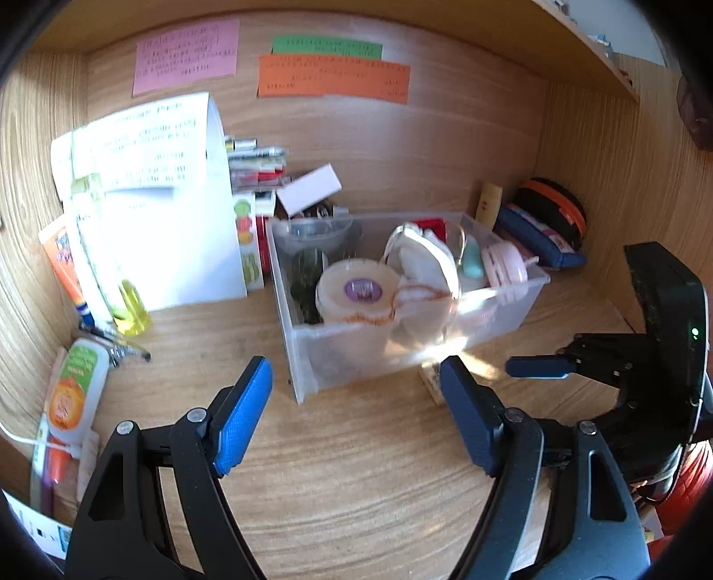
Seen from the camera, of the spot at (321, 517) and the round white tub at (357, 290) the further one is the round white tub at (357, 290).
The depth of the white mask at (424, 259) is 20 cm.
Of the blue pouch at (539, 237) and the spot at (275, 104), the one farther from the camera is the blue pouch at (539, 237).
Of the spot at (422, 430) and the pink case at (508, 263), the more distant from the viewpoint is the pink case at (508, 263).
